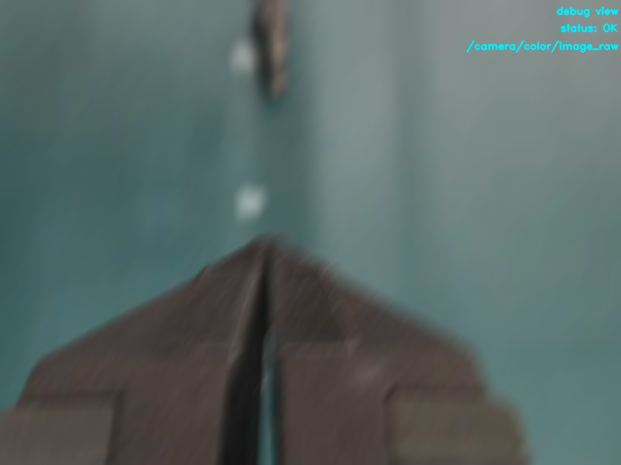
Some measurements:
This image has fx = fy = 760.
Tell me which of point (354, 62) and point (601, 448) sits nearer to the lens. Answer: point (601, 448)
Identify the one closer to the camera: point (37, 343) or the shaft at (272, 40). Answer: point (37, 343)
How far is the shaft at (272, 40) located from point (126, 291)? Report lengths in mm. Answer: 163
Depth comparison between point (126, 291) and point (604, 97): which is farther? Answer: point (604, 97)
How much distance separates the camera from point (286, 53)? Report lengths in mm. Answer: 426
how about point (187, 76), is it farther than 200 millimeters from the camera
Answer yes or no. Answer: Yes.
